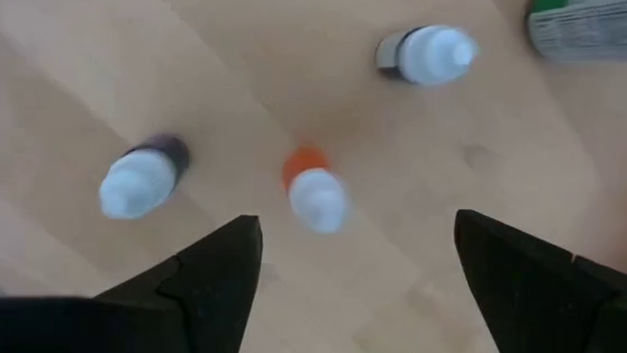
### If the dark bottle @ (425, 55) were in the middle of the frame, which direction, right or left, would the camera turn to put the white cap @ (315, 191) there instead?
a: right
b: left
b

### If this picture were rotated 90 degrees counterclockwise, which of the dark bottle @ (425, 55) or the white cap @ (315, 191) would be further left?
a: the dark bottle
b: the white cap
a

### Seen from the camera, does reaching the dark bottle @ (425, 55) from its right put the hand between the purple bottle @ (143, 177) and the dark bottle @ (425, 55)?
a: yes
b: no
b

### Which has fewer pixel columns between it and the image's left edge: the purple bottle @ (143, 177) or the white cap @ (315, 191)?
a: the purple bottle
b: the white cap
a

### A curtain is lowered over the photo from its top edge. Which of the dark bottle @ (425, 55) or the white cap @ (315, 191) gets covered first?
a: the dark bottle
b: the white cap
a

